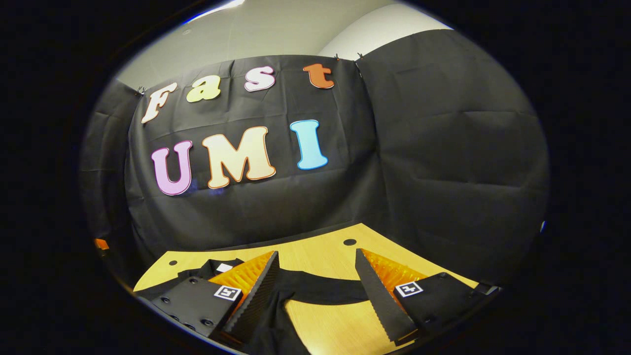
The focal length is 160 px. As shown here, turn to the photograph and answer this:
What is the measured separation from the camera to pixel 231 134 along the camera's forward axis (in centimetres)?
68.3

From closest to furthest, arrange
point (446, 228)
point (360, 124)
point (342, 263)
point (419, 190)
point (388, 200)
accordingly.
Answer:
1. point (342, 263)
2. point (446, 228)
3. point (419, 190)
4. point (360, 124)
5. point (388, 200)

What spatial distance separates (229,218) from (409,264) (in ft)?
2.57

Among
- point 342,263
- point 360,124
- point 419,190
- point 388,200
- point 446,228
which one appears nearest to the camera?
point 342,263

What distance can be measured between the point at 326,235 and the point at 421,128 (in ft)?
2.49

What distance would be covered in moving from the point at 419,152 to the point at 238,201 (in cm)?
94.9

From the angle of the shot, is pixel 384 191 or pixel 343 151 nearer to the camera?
pixel 343 151

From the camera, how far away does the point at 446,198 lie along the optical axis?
1.930 ft

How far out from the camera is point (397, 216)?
93.8 centimetres

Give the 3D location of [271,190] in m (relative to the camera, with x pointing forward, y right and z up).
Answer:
(0.763, -0.189, 0.014)

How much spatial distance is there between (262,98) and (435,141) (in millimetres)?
915

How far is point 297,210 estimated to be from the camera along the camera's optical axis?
0.82m

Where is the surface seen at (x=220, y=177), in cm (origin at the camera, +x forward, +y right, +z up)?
(68.8, -43.3, 8.3)

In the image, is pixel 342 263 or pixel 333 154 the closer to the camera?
pixel 342 263

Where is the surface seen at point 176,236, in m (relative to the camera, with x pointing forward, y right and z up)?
(0.630, -0.747, -0.277)

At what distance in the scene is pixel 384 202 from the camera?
987 millimetres

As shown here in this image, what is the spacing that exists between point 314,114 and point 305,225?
0.69m

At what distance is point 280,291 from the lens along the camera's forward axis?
362mm

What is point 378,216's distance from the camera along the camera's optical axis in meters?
0.98

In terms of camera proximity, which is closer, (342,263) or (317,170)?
(342,263)

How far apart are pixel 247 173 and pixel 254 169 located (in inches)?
1.42

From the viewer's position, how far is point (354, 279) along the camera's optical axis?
379mm

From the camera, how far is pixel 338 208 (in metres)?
0.90
